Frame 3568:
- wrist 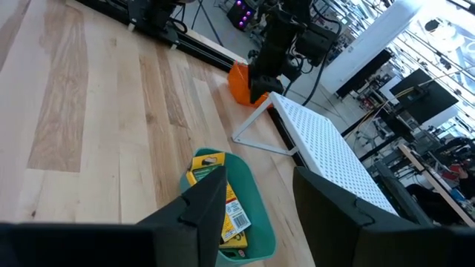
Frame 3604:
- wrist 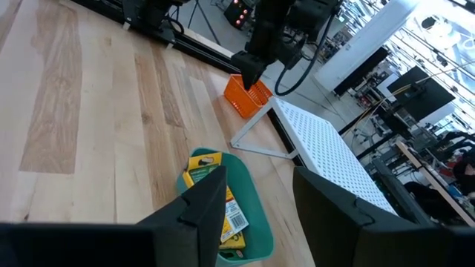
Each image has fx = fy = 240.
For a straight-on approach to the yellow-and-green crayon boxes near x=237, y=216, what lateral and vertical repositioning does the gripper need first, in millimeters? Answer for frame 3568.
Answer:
Left by 12mm, then down by 165mm
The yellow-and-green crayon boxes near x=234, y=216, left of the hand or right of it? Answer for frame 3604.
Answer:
Left
